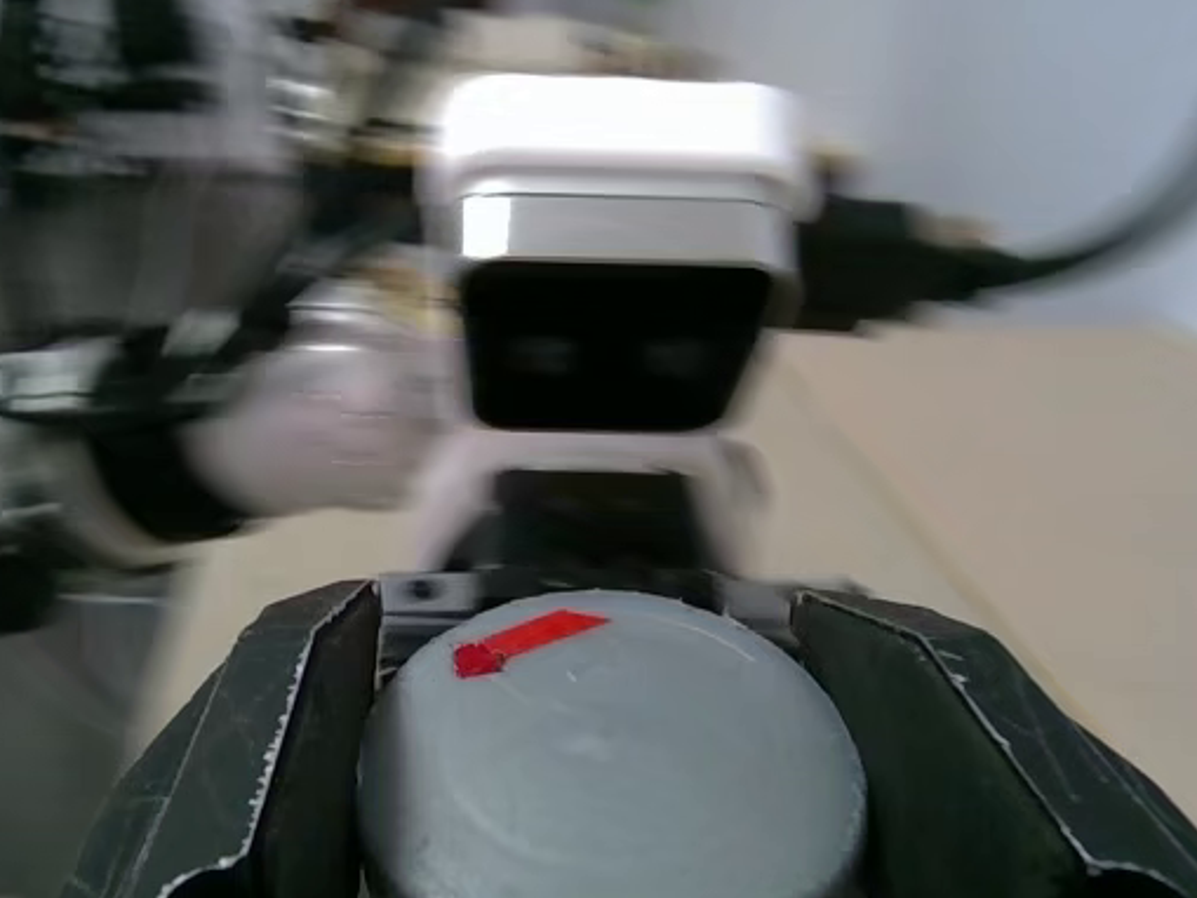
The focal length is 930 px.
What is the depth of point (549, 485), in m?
0.156
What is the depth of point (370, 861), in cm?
7.8
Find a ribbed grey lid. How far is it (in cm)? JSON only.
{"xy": [614, 823], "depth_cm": 7.9}
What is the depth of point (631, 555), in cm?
14.8
